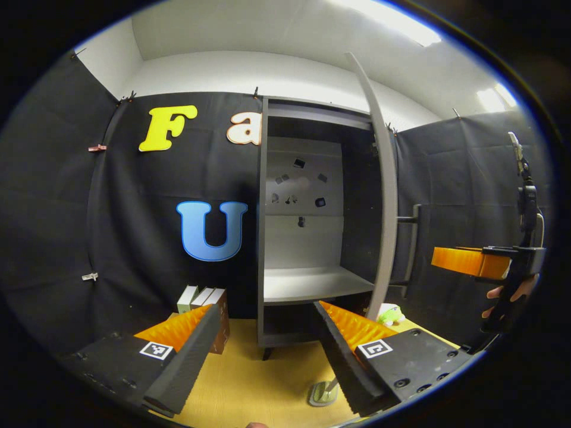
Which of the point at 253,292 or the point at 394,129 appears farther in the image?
the point at 394,129

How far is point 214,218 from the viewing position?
80.1cm

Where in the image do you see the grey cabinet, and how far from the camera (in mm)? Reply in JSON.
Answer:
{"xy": [263, 238], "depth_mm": 432}

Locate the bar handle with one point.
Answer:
(414, 244)

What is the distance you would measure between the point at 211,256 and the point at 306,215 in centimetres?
46.8

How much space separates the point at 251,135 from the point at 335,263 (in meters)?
0.811

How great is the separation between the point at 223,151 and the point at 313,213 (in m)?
0.527

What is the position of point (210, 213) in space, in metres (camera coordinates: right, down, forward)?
(-0.330, -0.005, 0.797)

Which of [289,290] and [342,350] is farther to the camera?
[289,290]

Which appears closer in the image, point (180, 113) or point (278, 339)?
point (278, 339)

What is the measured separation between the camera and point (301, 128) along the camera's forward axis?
24.19 inches

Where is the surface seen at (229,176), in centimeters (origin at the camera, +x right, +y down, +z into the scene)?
(-25.2, -19.5, 82.9)

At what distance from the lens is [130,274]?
24.78 inches

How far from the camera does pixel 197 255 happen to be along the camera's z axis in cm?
77.2

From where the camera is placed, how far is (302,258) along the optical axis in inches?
30.85

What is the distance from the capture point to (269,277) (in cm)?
61.0

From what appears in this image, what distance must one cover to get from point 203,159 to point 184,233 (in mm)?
397

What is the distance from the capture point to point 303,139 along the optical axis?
0.782 metres

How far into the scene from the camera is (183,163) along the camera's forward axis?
0.757 m
